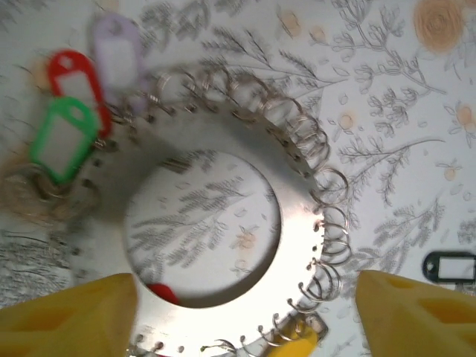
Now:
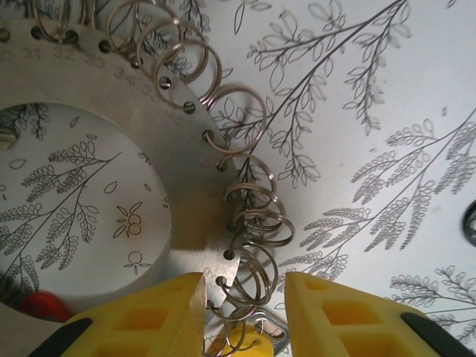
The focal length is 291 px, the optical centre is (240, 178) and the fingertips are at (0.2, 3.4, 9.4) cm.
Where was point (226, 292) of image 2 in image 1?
[303, 292]
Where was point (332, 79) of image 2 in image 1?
[374, 176]
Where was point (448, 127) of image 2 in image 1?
[420, 212]
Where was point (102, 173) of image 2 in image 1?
[239, 203]
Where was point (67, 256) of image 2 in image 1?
[191, 257]
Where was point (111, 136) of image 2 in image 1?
[253, 181]
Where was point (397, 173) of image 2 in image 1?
[396, 232]
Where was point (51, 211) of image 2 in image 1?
[194, 223]
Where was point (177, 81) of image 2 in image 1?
[301, 158]
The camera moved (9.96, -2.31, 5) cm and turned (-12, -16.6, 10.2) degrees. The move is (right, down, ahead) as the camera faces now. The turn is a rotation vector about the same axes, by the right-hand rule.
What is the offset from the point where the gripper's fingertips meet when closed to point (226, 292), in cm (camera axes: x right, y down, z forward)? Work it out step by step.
Same point in image 1: (303, 292)
Lens distortion: small
Without the rotation = (303, 292) rotated by (12, 16.6, -10.2) degrees = (409, 214)
Parallax in x = 409 - 226 = 183 px
Pixels from centre = 409 - 240 = 169 px
Depth = (focal length * move right - pixels from centre * move ahead) / parallax = (291 * 9.96 - 169 * 5) / 183 = (2898.36 - 845) / 183 = 2053.36 / 183 = 11.2 cm
Right of the camera = (x - centre x) * depth / focal length = (226 - 240) * 11.2 / 291 = -0.5 cm
Down from the camera = (y - centre y) * depth / focal length = (292 - 178) * 11.2 / 291 = 4.4 cm
Offset = (right, down, depth) - fingertips = (-0.5, 4.4, 11.2) - (0.2, 3.4, 9.4) = (-0.7, 1.0, 1.8) cm
If I closed now, would that point be between the fingertips? maybe
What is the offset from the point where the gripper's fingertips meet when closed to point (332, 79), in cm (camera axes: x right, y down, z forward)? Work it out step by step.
Same point in image 1: (374, 176)
Lens distortion: small
Without the rotation = (374, 176) rotated by (12, 16.6, -10.2) degrees = (494, 68)
Parallax in x = 494 - 332 = 162 px
Pixels from centre = 494 - 240 = 254 px
Depth = (focal length * move right - pixels from centre * move ahead) / parallax = (291 * 9.96 - 254 * 5) / 162 = (2898.36 - 1270) / 162 = 1628.36 / 162 = 10.1 cm
Right of the camera = (x - centre x) * depth / focal length = (332 - 240) * 10.1 / 291 = 3.2 cm
Down from the camera = (y - centre y) * depth / focal length = (79 - 178) * 10.1 / 291 = -3.4 cm
Offset = (right, down, depth) - fingertips = (3.2, -3.4, 10.1) - (0.2, 3.4, 9.4) = (3.0, -6.8, 0.7) cm
If I closed now, would that point be between the fingertips? no
